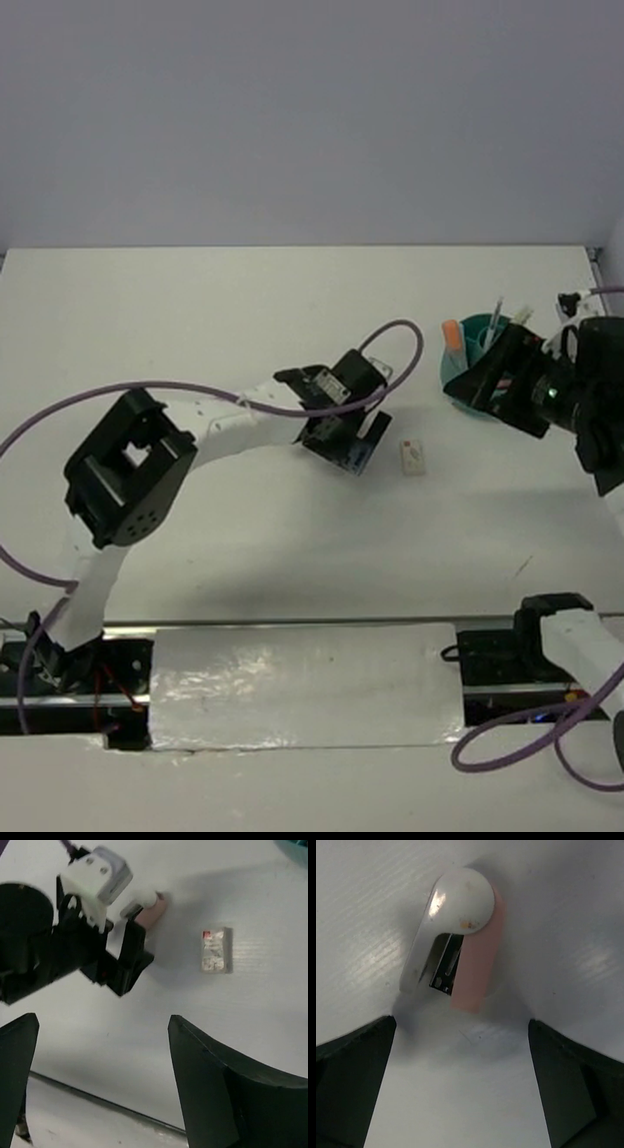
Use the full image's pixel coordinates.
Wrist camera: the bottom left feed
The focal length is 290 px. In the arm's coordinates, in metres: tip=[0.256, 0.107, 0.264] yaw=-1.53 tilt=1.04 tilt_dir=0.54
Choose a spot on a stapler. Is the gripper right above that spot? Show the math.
Stapler: at (152, 908)
Where the gripper would land: (242, 997)
Offset right in the picture ≈ -0.105 m
Offset up in the picture ≈ 0.113 m
Picture right, in the arm's axes = (cos(yaw), sin(yaw)) = (cos(-1.53), sin(-1.53)) = (0.041, -0.999)
Picture up, in the arm's axes = (-sin(yaw), cos(yaw)) = (0.999, 0.041)
Move = offset right × picture right + offset up × picture up = -0.105 × (0.041, -0.999) + 0.113 × (0.999, 0.041) = (0.109, 0.110) m
Goal = tip + move = (0.256, 0.107) + (0.109, 0.110) = (0.365, 0.217) m
Distance to move = √(0.109² + 0.110²) = 0.155 m
Lined up (within 0.02 m)? 0.155 ≥ 0.02, so no
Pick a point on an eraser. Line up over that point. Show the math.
Eraser: at (215, 949)
Where the gripper would land: (242, 997)
Offset right in the picture ≈ -0.027 m
Offset up in the picture ≈ 0.056 m
Picture right, in the arm's axes = (cos(yaw), sin(yaw)) = (cos(-1.53), sin(-1.53)) = (0.041, -0.999)
Picture up, in the arm's axes = (-sin(yaw), cos(yaw)) = (0.999, 0.041)
Move = offset right × picture right + offset up × picture up = -0.027 × (0.041, -0.999) + 0.056 × (0.999, 0.041) = (0.055, 0.029) m
Goal = tip + move = (0.256, 0.107) + (0.055, 0.029) = (0.311, 0.136) m
Distance to move = √(0.055² + 0.029²) = 0.062 m
Lined up to begin with (within 0.02 m)? 0.062 ≥ 0.02, so no
